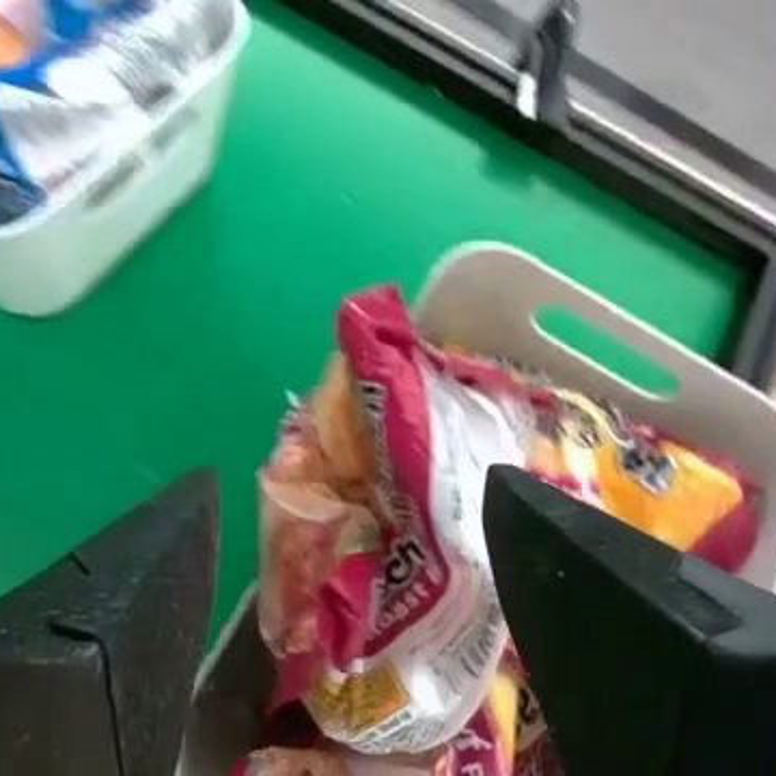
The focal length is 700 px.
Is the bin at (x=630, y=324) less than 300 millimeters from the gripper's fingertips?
Yes
